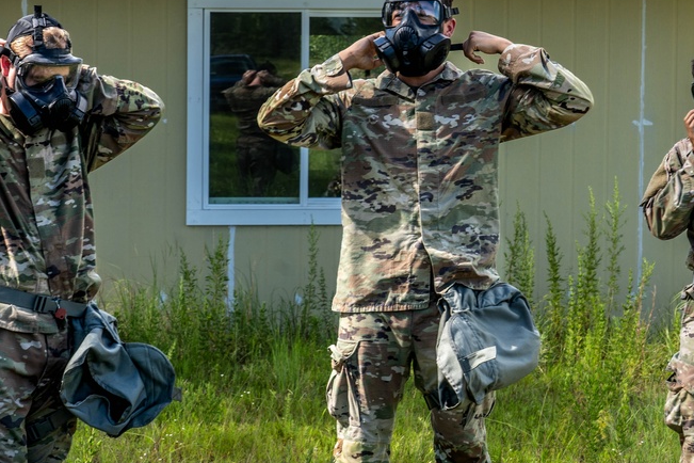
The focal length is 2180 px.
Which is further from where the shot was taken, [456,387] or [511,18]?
[511,18]

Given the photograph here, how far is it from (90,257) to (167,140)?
307 inches

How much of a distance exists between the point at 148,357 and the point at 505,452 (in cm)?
381

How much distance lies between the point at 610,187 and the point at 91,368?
29.6ft

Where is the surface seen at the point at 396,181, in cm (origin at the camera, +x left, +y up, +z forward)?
(-18, 18, 809)

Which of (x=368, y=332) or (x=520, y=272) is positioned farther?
(x=520, y=272)

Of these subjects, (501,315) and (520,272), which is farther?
(520,272)

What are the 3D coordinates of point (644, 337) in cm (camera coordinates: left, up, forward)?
(-188, -67, 1376)

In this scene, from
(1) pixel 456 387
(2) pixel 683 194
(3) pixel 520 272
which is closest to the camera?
(1) pixel 456 387

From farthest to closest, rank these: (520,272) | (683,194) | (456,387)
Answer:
(520,272), (683,194), (456,387)

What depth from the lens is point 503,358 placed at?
7.50m

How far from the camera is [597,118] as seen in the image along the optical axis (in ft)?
52.3

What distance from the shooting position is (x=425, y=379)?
7.93m

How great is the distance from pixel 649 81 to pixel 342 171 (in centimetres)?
818

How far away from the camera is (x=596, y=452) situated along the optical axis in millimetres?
10921

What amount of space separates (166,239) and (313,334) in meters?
1.51

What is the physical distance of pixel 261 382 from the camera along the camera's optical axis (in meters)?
13.3

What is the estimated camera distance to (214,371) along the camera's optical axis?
43.9 ft

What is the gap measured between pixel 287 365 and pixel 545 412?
1.85 m

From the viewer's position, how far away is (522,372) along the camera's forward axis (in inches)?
298

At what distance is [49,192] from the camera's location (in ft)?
25.4

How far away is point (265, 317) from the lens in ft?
49.6

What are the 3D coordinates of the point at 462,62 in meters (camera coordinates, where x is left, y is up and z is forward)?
(-0.84, 1.23, 15.82)
